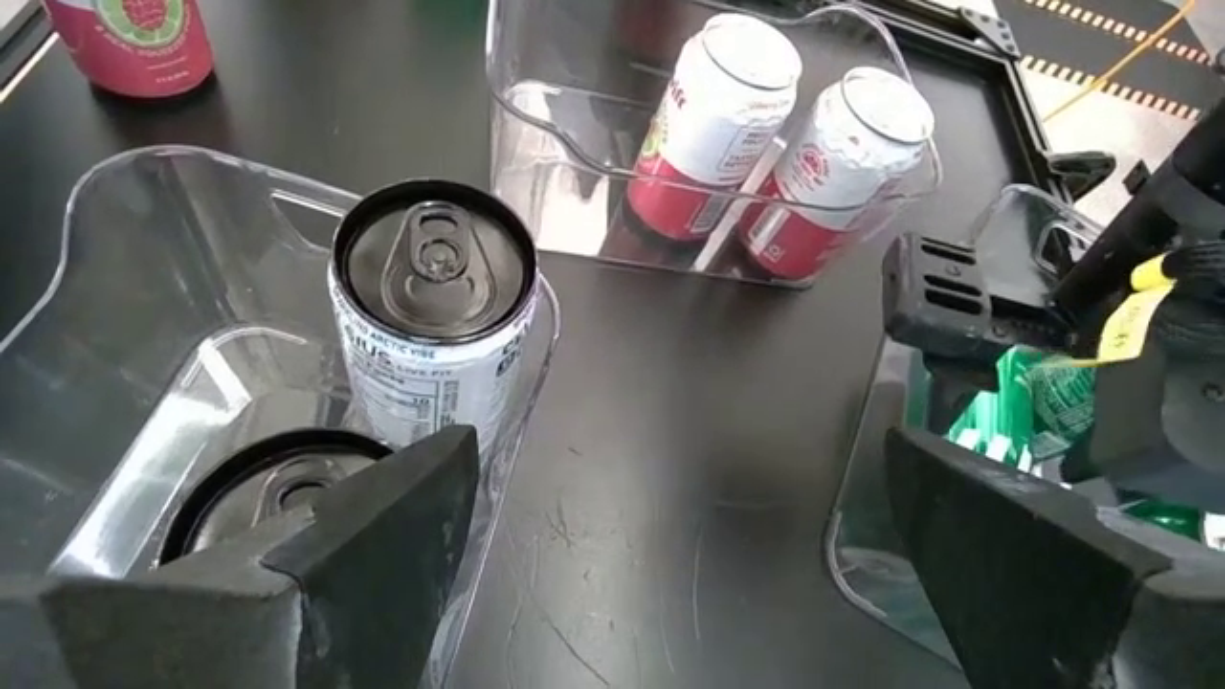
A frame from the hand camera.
Estimate the actual length of the red-pink can at (856, 146).
Options: 5 inches | 3 inches
5 inches
Exceeds 1 inch in width: the red-pink can at (856, 146)?
Options: No | Yes
Yes
